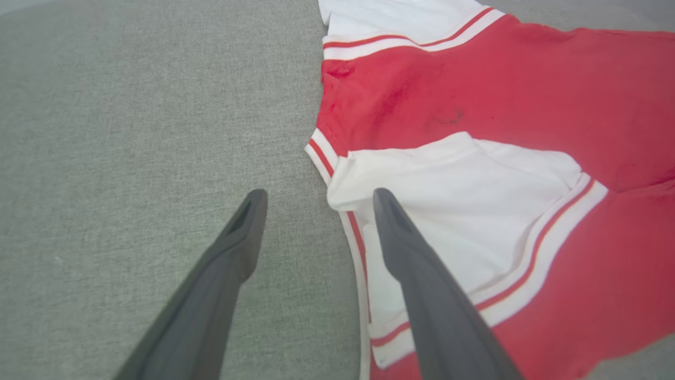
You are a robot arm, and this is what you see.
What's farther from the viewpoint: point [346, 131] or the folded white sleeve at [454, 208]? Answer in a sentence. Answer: Point [346, 131] sits farther back.
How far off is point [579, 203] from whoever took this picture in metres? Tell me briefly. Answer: Around 0.161 m.
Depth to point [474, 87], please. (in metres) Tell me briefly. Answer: Looks like 0.204 m.
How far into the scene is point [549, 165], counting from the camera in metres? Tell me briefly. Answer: Approximately 0.161 m.
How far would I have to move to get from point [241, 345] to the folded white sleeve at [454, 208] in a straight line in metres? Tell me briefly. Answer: approx 0.130 m
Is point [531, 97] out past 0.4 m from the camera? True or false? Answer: False.
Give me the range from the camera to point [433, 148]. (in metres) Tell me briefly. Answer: 0.159 m.
